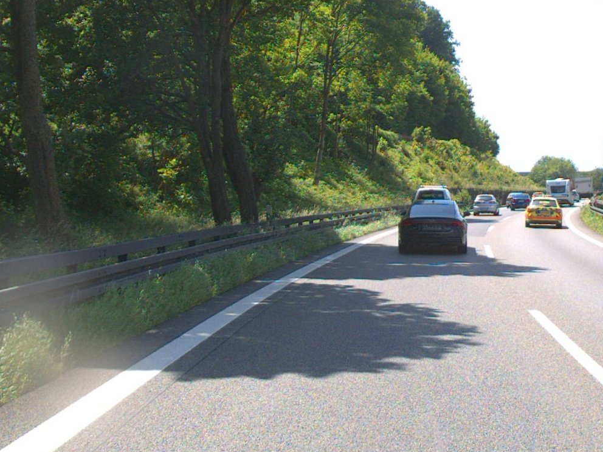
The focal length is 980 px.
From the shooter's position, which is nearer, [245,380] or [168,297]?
[245,380]

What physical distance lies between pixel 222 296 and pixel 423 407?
8.24m

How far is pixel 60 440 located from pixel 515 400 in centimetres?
333

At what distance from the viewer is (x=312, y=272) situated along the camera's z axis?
1998 centimetres

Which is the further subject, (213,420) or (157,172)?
(157,172)

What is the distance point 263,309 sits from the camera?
13423mm

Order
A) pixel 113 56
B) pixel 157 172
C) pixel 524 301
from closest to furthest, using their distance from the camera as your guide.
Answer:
1. pixel 524 301
2. pixel 113 56
3. pixel 157 172

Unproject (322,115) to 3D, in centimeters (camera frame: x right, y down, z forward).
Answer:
(137, -699, 6486)

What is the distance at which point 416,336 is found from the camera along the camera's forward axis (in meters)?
10.8

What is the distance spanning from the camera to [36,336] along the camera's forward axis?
8276 millimetres

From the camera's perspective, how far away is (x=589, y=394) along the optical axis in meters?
7.69

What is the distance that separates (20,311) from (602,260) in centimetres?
1850

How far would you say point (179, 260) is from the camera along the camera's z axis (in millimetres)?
15756

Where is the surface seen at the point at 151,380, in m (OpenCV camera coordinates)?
(-1.23, 1.21, 8.31)

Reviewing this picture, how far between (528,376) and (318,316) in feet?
14.7

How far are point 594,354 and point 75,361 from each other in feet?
16.3

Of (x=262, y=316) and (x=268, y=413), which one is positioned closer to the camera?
(x=268, y=413)

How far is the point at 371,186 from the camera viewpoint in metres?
71.8

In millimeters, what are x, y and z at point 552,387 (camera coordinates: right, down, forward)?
(2050, 1267, 7918)

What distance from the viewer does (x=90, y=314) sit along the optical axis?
1003cm

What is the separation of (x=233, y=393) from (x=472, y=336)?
12.9 feet

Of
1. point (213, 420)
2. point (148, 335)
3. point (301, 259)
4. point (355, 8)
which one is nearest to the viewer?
point (213, 420)

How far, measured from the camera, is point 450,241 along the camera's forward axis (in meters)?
25.2
